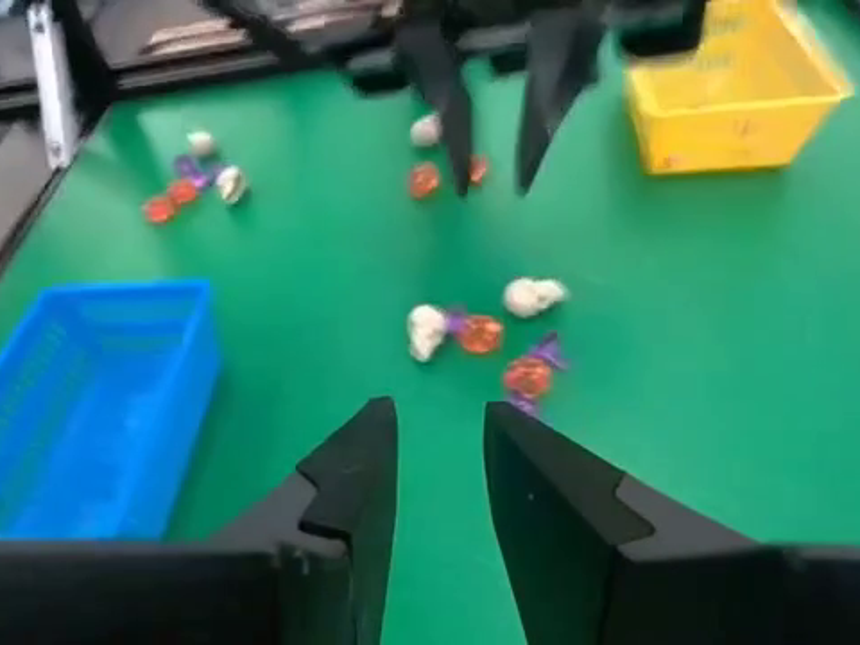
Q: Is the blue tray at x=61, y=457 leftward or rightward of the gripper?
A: Left for the blue tray at x=61, y=457.
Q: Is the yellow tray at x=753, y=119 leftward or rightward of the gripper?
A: Right for the yellow tray at x=753, y=119.
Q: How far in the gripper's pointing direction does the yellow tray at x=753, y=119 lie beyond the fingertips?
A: The yellow tray at x=753, y=119: 29.0 cm.
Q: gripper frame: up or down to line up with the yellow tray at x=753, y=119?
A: Move the gripper up.
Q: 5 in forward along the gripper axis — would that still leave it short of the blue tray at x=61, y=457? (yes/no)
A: Yes
